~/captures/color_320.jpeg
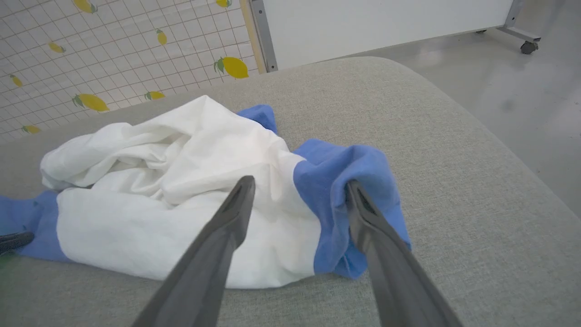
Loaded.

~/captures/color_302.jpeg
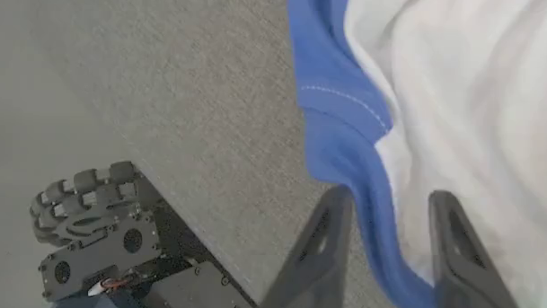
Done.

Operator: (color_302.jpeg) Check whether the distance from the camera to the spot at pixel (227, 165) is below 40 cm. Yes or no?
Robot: yes
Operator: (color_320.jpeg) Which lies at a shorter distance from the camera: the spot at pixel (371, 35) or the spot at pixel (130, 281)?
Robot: the spot at pixel (130, 281)
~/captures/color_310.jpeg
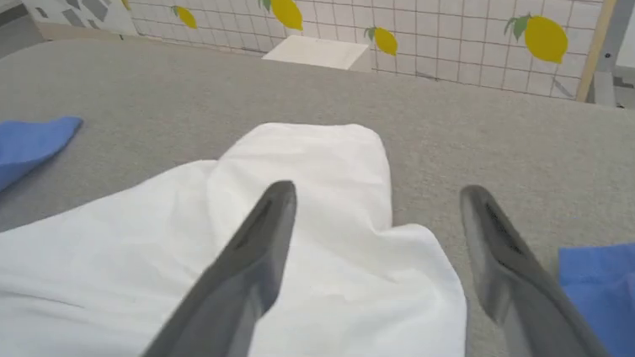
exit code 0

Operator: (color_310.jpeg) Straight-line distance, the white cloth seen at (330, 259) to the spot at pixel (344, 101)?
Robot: about 18.6 cm
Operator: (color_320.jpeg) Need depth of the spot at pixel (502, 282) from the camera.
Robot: about 13.8 cm
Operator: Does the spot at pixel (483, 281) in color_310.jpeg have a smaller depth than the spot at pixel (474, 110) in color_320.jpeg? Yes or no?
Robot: yes
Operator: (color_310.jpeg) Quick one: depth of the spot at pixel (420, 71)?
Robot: about 93.1 cm
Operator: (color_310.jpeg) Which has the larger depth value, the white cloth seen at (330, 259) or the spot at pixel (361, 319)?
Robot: the white cloth seen at (330, 259)
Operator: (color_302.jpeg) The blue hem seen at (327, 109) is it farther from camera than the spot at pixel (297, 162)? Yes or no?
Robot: no
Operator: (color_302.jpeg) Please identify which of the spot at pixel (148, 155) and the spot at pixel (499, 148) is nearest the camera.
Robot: the spot at pixel (499, 148)
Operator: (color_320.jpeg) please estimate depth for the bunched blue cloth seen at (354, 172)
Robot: about 9.7 cm
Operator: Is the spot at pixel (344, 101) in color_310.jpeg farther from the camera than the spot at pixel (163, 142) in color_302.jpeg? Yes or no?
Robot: yes
